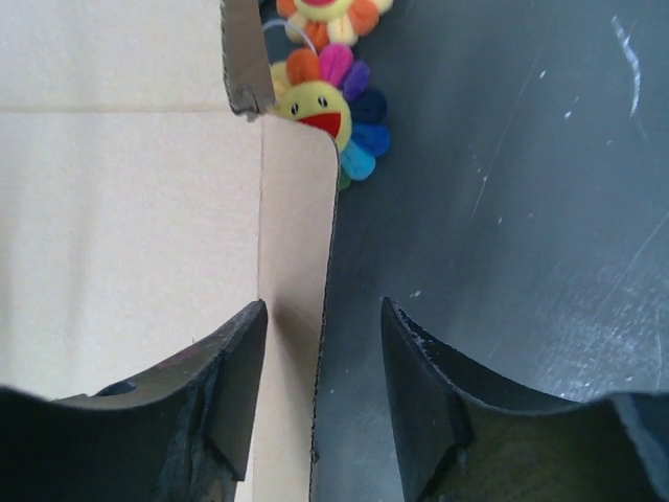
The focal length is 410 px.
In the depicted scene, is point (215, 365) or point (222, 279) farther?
point (222, 279)

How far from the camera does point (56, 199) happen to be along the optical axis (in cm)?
21.3

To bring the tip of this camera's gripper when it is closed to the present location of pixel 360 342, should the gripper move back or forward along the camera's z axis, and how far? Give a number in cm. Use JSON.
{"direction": "forward", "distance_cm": 7.8}

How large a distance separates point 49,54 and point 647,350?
294mm

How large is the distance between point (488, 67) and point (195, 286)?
0.166m

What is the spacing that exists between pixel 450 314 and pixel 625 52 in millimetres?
134

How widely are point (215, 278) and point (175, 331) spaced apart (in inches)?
1.49

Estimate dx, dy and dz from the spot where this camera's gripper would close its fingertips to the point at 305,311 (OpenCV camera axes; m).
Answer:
(-0.007, 0.001, 0.002)

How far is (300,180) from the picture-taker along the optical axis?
5.61 inches

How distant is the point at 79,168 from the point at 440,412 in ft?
0.677

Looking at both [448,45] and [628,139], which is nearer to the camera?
[628,139]

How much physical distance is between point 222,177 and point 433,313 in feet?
0.399

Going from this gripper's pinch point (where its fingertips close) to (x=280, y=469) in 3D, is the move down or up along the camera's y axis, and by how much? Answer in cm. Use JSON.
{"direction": "down", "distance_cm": 6.9}

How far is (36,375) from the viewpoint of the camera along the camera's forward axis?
9.61 inches

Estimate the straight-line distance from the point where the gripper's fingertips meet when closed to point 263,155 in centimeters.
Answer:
6.2

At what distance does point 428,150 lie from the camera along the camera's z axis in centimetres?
20.2

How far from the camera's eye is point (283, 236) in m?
0.152

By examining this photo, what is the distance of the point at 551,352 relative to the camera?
7.39 inches

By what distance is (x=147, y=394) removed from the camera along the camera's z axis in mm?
70

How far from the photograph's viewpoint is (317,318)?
0.148 metres

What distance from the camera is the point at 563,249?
182mm

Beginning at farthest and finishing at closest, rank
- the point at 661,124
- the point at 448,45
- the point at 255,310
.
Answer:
the point at 448,45 > the point at 661,124 > the point at 255,310

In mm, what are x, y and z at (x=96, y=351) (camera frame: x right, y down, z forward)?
(-127, 52, 217)

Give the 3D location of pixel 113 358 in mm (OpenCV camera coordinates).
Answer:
(-115, 54, 212)

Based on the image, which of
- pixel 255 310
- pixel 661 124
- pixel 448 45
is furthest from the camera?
pixel 448 45

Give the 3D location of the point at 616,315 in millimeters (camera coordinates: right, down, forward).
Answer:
(122, 26, 176)
